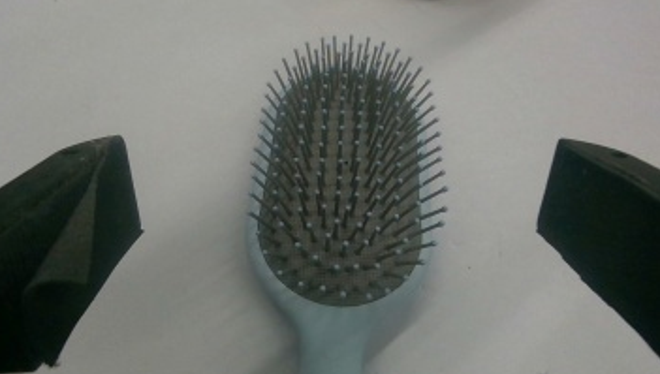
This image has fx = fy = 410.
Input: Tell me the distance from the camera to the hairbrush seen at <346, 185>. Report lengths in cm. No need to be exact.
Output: About 15 cm
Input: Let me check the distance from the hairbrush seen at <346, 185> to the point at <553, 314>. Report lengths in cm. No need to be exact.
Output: About 10 cm
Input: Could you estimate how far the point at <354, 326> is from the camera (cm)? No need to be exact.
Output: About 14 cm
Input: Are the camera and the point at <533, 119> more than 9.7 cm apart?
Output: Yes
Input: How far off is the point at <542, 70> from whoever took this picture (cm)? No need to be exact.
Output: About 22 cm
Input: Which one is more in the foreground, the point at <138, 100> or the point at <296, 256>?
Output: The point at <296, 256>
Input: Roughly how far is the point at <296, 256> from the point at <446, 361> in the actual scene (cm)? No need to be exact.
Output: About 7 cm
